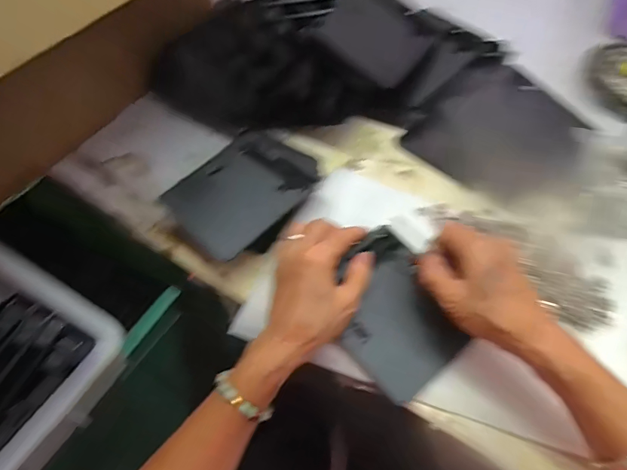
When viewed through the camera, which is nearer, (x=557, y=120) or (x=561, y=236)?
(x=561, y=236)

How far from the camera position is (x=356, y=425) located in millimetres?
647

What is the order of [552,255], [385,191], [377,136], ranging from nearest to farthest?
[552,255]
[385,191]
[377,136]

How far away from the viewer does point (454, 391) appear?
1.122 ft

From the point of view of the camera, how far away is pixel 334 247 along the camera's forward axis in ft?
1.194

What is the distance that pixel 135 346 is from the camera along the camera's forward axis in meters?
0.455

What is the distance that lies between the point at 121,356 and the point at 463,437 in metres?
0.334

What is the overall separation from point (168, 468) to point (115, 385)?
15.6cm

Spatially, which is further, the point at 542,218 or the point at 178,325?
the point at 178,325

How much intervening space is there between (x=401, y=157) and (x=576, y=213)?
19.4cm

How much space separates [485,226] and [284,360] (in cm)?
25.0

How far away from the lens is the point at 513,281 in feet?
0.957

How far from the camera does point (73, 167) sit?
1.636 feet

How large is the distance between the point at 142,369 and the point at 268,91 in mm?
366

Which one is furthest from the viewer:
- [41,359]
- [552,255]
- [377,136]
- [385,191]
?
[377,136]

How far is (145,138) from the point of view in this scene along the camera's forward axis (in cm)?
52.8

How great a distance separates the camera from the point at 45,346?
33.8 cm

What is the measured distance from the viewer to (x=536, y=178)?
1.540 ft

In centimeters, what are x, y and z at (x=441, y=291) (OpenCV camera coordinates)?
(10.0, 4.4, 32.5)

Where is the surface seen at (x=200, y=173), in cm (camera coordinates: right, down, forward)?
(-11.8, -6.4, 44.5)

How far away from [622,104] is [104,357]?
0.623 metres

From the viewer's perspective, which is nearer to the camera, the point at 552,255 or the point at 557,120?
the point at 552,255

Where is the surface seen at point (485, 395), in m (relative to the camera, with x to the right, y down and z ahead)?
(0.140, 0.131, 0.337)
